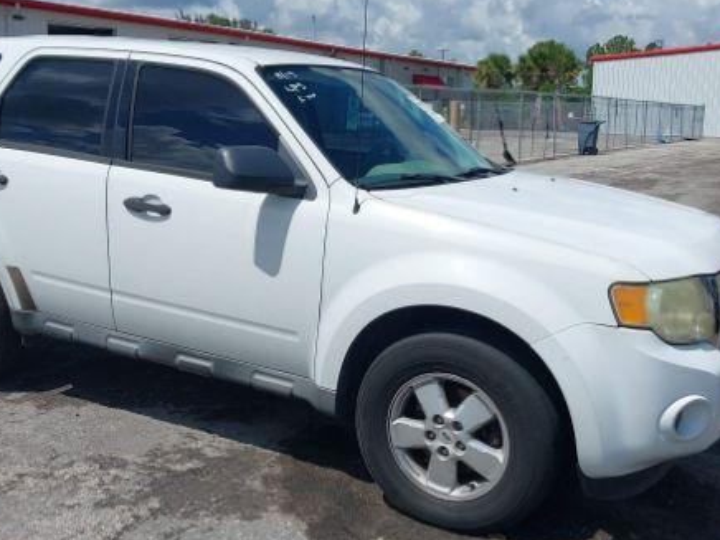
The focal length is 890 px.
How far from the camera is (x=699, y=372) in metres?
3.17

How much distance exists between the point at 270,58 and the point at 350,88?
17.4 inches

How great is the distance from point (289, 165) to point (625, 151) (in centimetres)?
3166

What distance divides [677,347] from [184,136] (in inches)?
90.7

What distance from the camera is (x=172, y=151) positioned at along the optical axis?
13.3ft

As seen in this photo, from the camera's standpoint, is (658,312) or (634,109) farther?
(634,109)

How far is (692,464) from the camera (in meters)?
4.27

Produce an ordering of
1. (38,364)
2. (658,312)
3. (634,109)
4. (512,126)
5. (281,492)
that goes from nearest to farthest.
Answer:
(658,312), (281,492), (38,364), (512,126), (634,109)

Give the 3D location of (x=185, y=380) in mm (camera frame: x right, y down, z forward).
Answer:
(-1016, 644, 5178)

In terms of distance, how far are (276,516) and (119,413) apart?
1.41 meters

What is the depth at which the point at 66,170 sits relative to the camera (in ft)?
14.0

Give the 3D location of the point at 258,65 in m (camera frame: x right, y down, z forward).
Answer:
(-0.46, -0.93, 4.00)

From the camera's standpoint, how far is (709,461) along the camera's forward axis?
4.31 m

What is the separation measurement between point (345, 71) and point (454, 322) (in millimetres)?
1701

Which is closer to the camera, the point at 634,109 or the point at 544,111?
the point at 544,111

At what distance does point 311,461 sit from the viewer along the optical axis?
4133mm

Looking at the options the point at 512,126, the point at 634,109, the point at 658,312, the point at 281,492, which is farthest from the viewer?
the point at 634,109

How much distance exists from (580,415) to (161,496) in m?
1.76

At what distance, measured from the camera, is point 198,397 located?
4912 mm

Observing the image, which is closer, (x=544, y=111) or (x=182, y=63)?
(x=182, y=63)

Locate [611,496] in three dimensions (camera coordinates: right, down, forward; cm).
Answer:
(92, 82, 326)

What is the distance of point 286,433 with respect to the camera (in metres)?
4.45

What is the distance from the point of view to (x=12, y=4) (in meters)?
24.8
